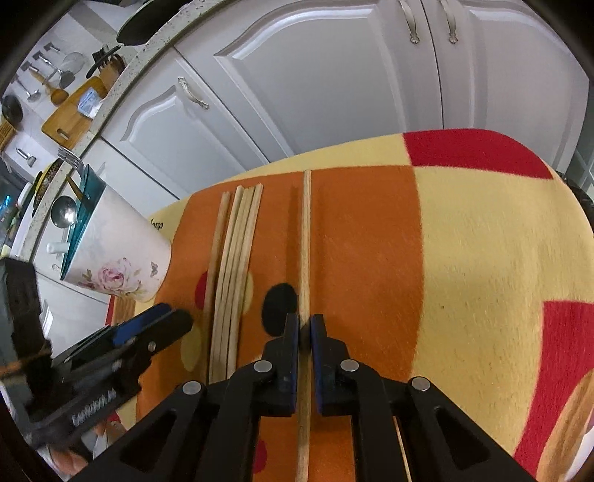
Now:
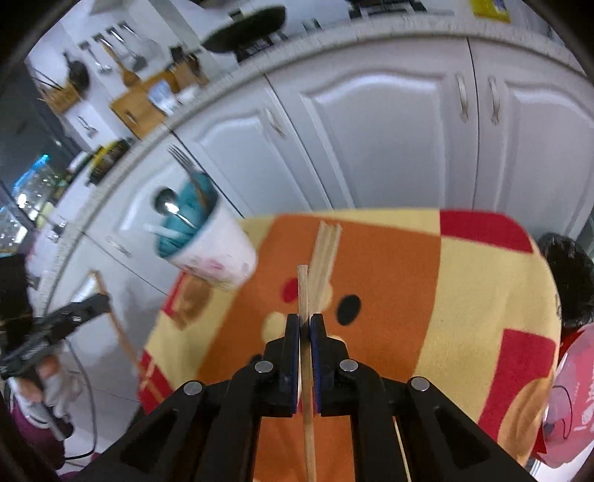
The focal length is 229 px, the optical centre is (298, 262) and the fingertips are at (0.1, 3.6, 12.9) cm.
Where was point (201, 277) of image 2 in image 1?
[109, 292]
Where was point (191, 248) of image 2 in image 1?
[76, 261]
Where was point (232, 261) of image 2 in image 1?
[131, 264]
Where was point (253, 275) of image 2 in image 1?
[167, 275]
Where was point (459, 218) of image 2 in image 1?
[432, 140]
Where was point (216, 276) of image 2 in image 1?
[119, 288]
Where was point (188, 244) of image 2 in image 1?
[73, 258]
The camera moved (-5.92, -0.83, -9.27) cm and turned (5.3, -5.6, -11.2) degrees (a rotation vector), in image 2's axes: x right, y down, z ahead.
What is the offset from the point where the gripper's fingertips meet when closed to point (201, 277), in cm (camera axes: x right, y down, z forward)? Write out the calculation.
Same point in image 1: (109, 292)
Lens distortion: too large to triangulate
Estimated depth ≈ 29.6 cm
Right of the camera ≈ -13.5 cm
Down from the camera ≈ 2.0 cm
Offset = (right, down, depth) − fingertips = (-13.5, 2.0, 29.6) − (0.1, 3.6, 12.9) = (-13.6, -1.6, 16.7) cm
If I closed now, would that point be between the fingertips? no
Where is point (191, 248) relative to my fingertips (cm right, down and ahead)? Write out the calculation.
Same point in image 1: (76, 261)
Lens distortion: too large to triangulate
Estimated depth ≈ 24.7 cm
Right of the camera ≈ -12.6 cm
Down from the camera ≈ -1.7 cm
Offset = (right, down, depth) − fingertips = (-12.6, -1.7, 24.7) − (0.1, 3.6, 12.9) = (-12.7, -5.3, 11.8) cm
If I closed now, would that point be between the fingertips? no
